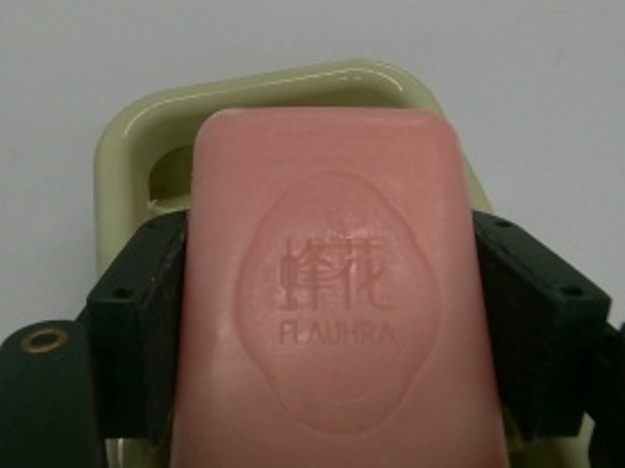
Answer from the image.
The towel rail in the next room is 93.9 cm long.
Which lies at the greater depth: the pink soap bar at column 337, row 296 or the pale yellow-green soap dish at column 135, row 155?
The pale yellow-green soap dish.

How far apart are the spot at column 182, row 310 and the pale yellow-green soap dish at column 135, row 155 in real space, point to point?
5 cm.

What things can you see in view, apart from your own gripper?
Pink soap bar, pale green dish, plain whitish surface

How distant is the pink soap bar at column 337, row 296 from the spot at column 44, row 357?
4 cm.

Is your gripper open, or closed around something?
The gripper is closed around the pink bar of soap, with a finger against each side.

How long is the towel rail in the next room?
The towel rail in the next room is 93.9 cm long.

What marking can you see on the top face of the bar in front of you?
Embossed Chinese characters above Latin letters

